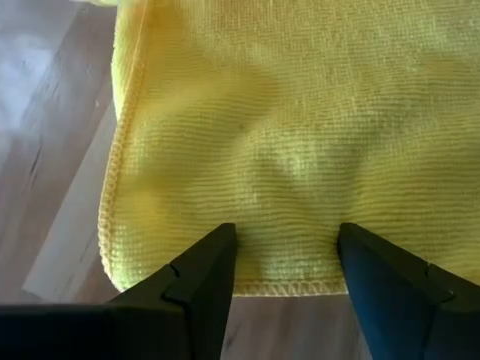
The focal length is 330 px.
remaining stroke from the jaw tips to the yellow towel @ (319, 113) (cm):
2
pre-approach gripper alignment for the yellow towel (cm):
right by 1, up by 4
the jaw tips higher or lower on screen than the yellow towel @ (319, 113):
lower
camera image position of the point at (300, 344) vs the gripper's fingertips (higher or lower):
lower
